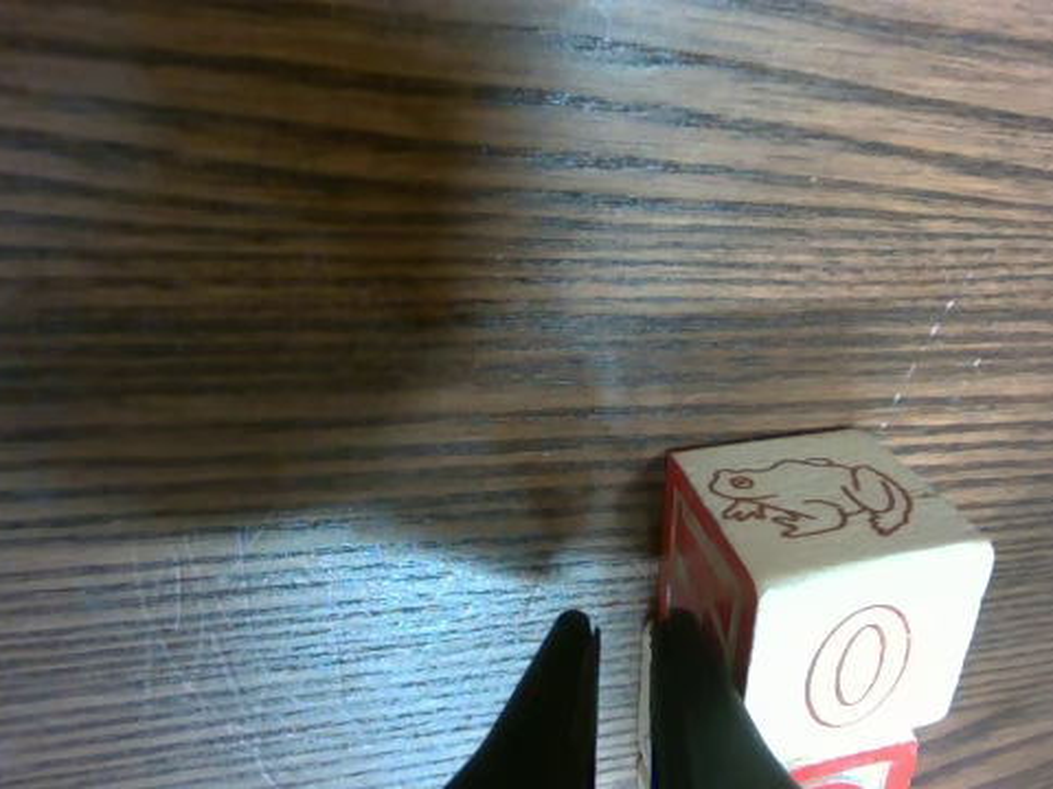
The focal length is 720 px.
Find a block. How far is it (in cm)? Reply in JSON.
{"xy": [828, 566], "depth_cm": 7.8}
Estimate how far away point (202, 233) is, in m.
0.07
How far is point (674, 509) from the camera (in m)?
0.10
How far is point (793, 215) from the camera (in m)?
0.09
